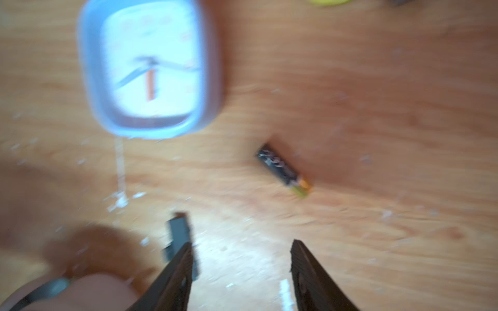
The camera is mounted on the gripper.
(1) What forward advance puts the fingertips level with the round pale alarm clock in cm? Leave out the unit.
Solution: 7.4
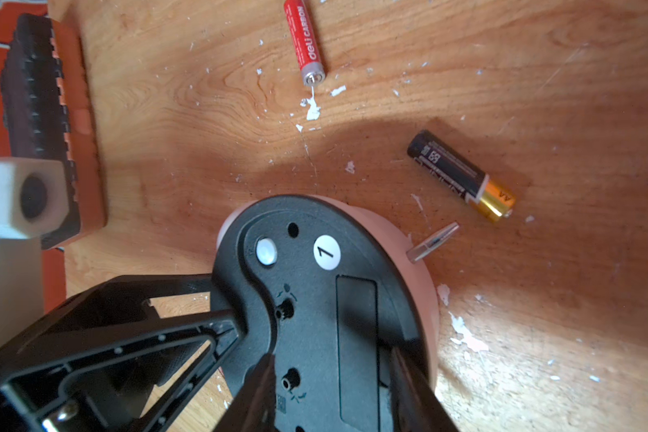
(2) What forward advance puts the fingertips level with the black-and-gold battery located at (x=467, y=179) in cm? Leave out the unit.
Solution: 4.7
